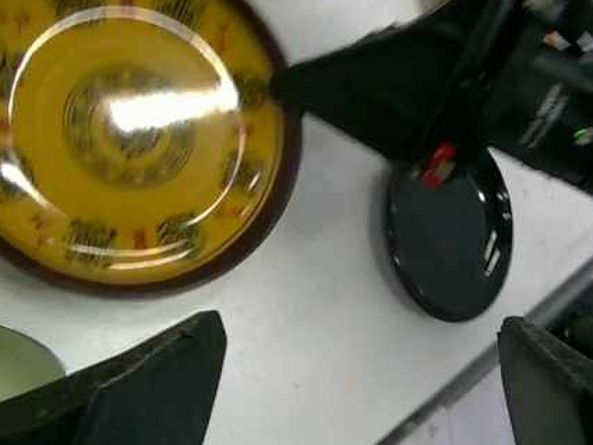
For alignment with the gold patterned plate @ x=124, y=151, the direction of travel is left.
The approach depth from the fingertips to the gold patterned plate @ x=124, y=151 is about 11.7 cm.
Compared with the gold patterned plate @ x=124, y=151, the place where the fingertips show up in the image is lower.
